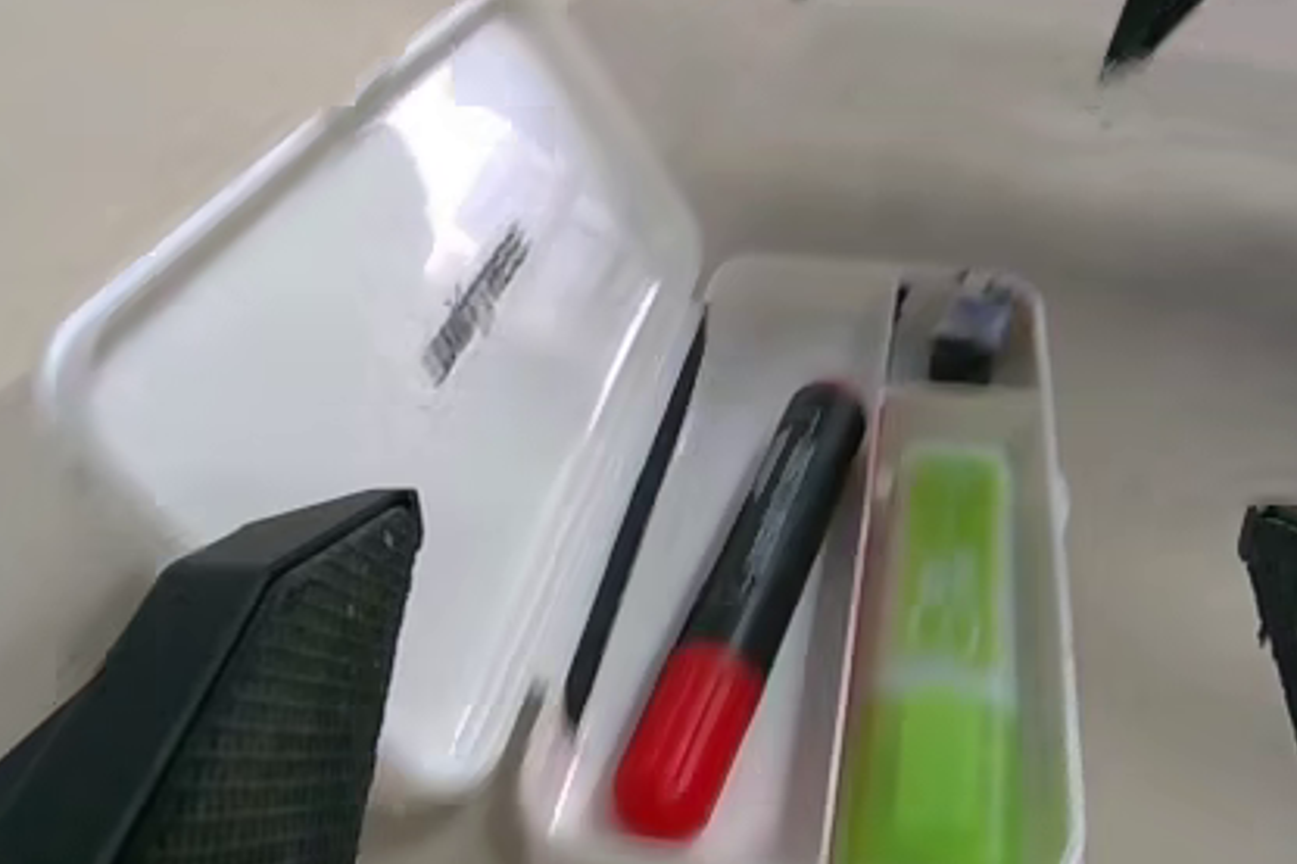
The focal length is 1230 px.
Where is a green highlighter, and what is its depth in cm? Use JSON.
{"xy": [930, 796], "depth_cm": 20.2}
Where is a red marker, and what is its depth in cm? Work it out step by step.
Pixel: (687, 737)
Edge pixels: (701, 593), (783, 631)
Apparent size = sqrt((783 - 701)^2 + (631 - 593)^2) = 90 px
Real size: about 1.7 cm
Distance from the camera = focal length * real size / apparent size = 1230 * 1.7 / 90 = 23.2 cm
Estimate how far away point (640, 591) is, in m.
0.254
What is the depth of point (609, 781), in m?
0.215
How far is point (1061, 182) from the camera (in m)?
0.419
